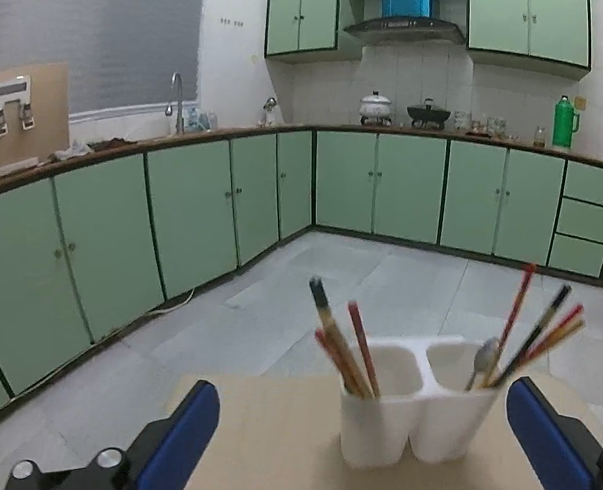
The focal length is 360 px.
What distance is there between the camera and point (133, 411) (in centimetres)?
101.9

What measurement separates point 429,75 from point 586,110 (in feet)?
3.93

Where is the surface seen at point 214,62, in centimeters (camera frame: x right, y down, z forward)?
(-64.4, -125.9, 221.5)

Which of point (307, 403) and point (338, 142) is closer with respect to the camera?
point (307, 403)

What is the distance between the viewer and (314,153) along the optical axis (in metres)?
2.50

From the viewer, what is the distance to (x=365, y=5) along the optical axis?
2.42m

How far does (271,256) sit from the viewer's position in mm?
2233

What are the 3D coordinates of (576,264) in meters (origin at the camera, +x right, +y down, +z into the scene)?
(1.656, 0.083, 1.710)

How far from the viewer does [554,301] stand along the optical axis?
0.698 ft

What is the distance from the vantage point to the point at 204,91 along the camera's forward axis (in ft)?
7.24

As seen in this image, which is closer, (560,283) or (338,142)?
(560,283)

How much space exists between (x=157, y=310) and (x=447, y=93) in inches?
93.02

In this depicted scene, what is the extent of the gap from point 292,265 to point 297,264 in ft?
0.12

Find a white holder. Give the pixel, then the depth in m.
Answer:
(410, 424), 0.286 m

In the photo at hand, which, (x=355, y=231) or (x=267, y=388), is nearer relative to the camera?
(x=267, y=388)

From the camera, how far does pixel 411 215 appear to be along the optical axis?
2.25m

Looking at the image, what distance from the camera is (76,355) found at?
47.35 inches

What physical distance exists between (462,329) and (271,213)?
1.30 m

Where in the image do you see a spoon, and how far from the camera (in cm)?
[485, 360], 29.5 cm
